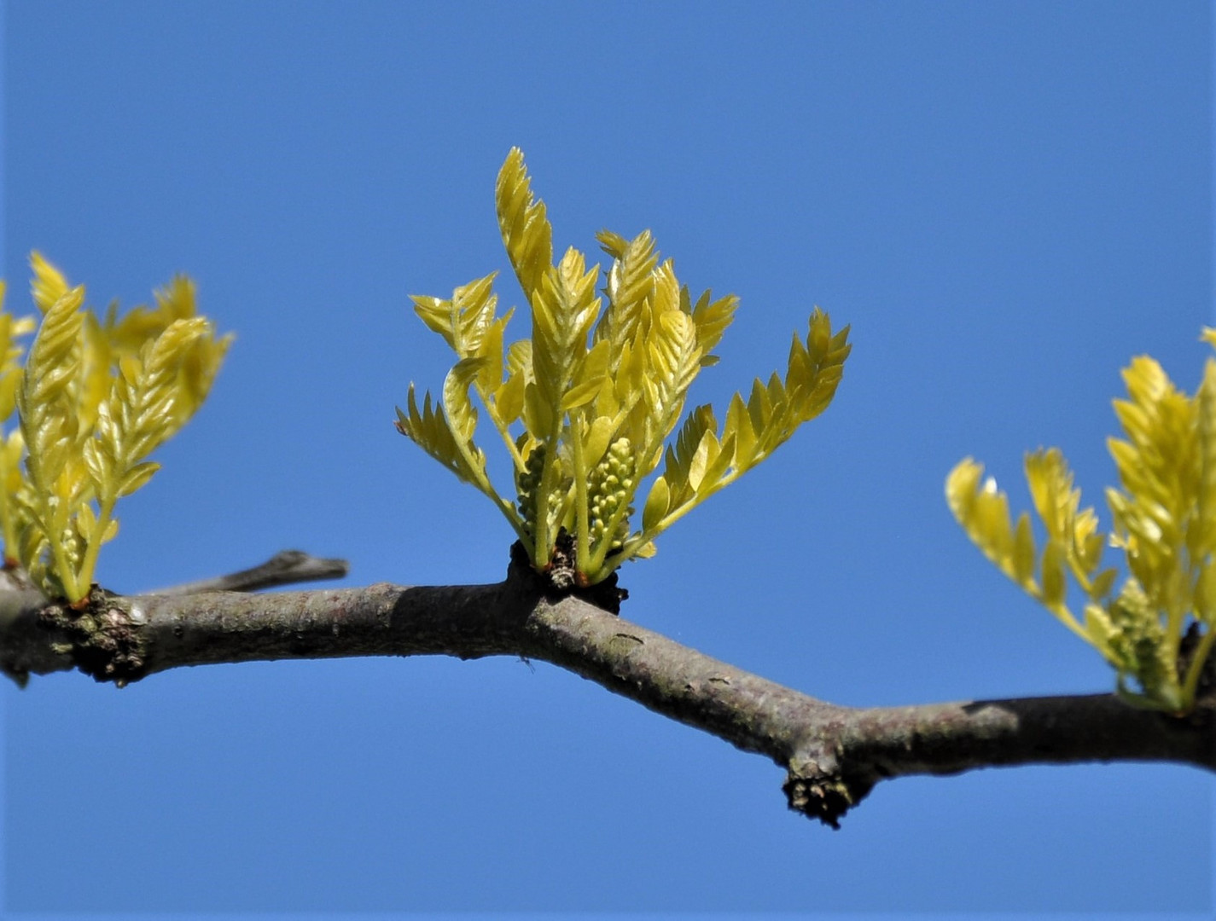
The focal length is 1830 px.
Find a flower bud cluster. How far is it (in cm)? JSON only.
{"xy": [612, 494], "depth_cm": 20.5}
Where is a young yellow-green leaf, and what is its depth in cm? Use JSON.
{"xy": [523, 223], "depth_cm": 20.6}
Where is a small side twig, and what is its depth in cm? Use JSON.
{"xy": [265, 575], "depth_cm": 24.6}
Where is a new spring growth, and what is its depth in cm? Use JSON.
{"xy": [601, 390], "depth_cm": 20.2}
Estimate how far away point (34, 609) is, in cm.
23.5
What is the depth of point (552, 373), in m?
0.195
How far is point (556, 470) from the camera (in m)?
0.206
